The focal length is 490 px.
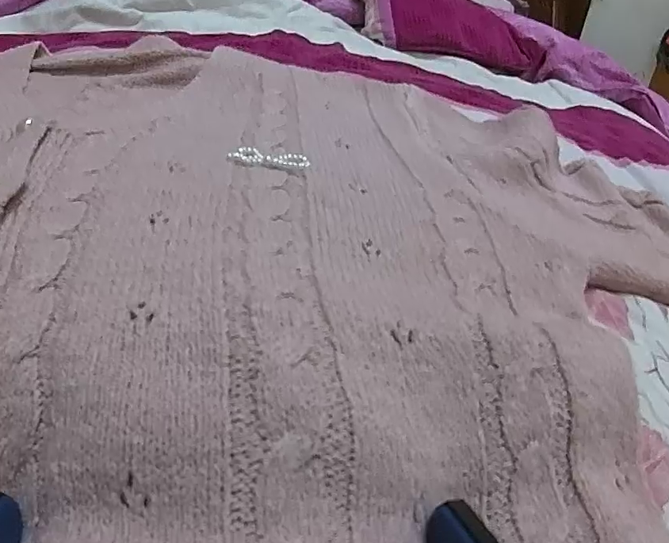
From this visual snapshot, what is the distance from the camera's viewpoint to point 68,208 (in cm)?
14.6

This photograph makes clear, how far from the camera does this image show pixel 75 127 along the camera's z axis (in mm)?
207

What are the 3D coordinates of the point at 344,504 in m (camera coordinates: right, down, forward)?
(0.003, 0.045, 0.088)

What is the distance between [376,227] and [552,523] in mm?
118

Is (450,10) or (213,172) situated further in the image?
(450,10)

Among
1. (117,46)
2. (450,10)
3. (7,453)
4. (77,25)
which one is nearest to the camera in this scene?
(7,453)

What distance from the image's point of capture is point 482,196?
8.79 inches

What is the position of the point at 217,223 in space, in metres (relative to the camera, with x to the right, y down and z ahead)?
(-0.038, -0.016, 0.158)

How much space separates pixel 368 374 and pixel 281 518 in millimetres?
43

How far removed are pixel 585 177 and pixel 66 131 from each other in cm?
31.3

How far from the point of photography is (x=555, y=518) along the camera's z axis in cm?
9.6

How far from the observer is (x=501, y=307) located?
0.503ft

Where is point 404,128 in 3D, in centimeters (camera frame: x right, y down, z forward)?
(4.4, -8.5, 28.1)

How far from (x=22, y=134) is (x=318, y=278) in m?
0.156

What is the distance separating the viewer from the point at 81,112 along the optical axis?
0.226 metres

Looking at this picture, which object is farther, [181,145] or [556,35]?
[556,35]

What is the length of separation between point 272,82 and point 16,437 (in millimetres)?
271

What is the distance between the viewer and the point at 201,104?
26.0 cm

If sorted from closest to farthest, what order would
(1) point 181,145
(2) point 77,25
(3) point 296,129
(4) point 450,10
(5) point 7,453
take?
(5) point 7,453, (1) point 181,145, (3) point 296,129, (2) point 77,25, (4) point 450,10

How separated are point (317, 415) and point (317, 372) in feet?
0.039

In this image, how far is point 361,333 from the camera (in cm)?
12.6

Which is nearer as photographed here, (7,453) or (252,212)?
(7,453)

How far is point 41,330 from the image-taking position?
10.1 cm
